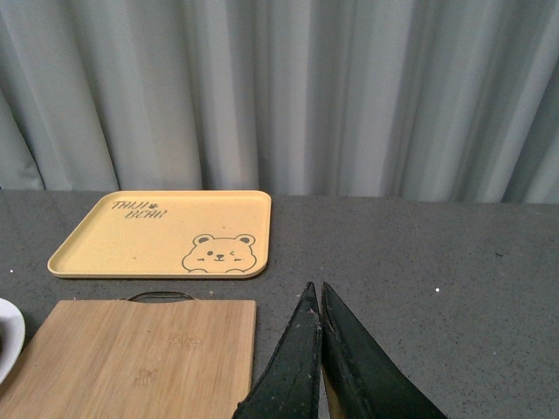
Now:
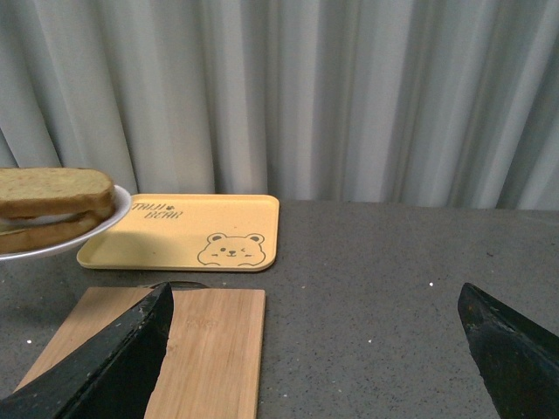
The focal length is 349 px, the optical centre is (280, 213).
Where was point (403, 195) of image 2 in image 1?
[404, 189]
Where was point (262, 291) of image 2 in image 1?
[252, 302]
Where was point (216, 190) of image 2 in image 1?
[203, 185]
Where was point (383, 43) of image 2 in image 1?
[384, 23]
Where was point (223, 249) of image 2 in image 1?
[210, 252]
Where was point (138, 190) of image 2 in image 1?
[119, 186]
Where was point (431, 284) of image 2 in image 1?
[437, 289]
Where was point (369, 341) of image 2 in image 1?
hidden
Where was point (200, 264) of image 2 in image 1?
[185, 270]
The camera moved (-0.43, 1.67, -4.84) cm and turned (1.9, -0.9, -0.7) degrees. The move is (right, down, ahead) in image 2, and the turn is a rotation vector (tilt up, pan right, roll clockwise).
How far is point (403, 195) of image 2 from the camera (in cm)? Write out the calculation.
In image 1: (404, 189)
Lens distortion: small
Corrected for the turn = (404, 189) rotated by (-1.9, 0.9, 0.7) degrees = (410, 202)
Parallax in x = 410 − 403 = 7 px, too small to triangulate
Estimated depth ≈ 74.8 cm
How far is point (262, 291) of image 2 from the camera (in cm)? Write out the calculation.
In image 1: (252, 302)
Lens distortion: small
Corrected for the turn = (252, 302) rotated by (-1.9, 0.9, 0.7) degrees = (256, 314)
Parallax in y = 314 − 291 = 23 px
Pixels from centre = 314 − 213 = 101 px
Depth = (focal length × move down − pixels from centre × move ahead) / parallax = (349 × 1.67 − 101 × (-4.84)) / 23 = (582.83 − (-488.84)) / 23 = 1071.67 / 23 = 46.6 cm
